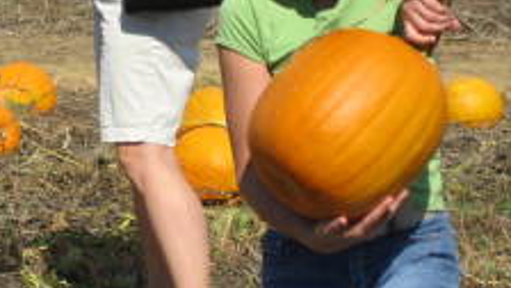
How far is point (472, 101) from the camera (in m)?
5.879
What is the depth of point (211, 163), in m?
5.184
